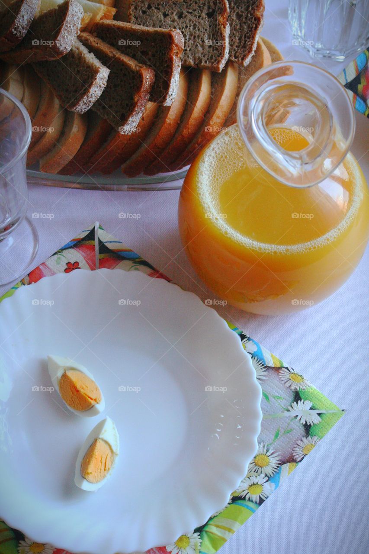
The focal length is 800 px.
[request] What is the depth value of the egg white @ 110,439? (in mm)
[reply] 564 millimetres
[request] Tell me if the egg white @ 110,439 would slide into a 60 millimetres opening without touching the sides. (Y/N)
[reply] Y
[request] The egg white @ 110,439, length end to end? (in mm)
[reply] 53 millimetres
